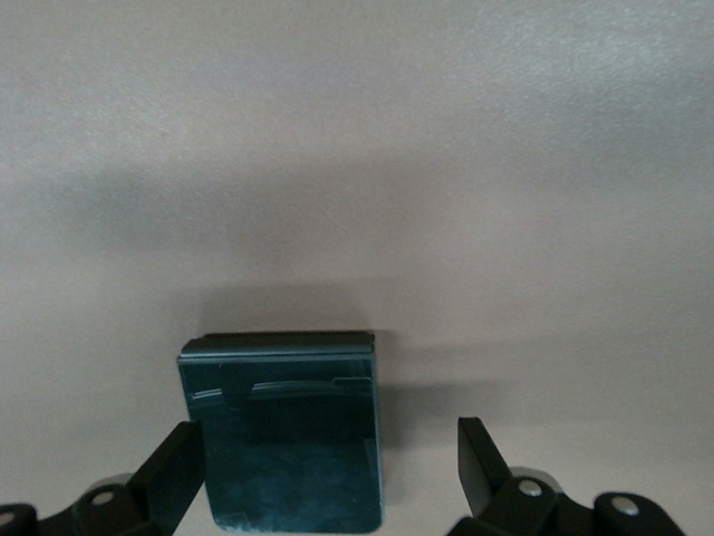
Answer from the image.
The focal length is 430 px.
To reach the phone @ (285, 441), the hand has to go left.
